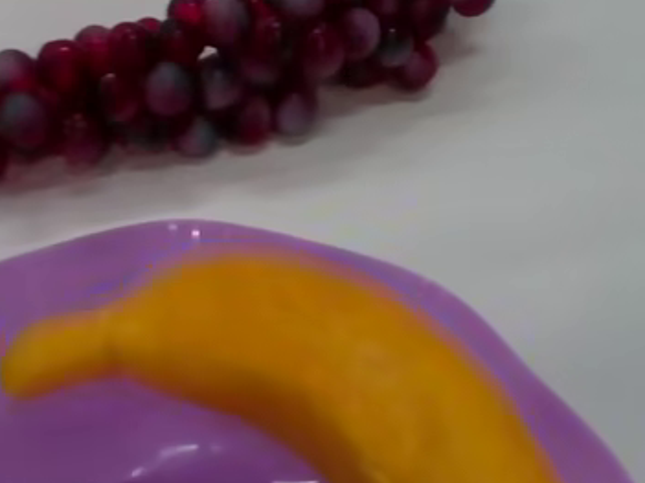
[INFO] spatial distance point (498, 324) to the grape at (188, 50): 14.9 centimetres
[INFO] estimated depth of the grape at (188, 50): 40.6 centimetres
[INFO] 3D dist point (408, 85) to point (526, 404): 19.4 centimetres
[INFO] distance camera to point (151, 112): 40.7 centimetres
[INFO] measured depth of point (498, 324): 37.5 centimetres
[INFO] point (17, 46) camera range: 45.1 centimetres
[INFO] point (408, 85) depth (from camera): 45.0 centimetres
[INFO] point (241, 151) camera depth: 42.2 centimetres
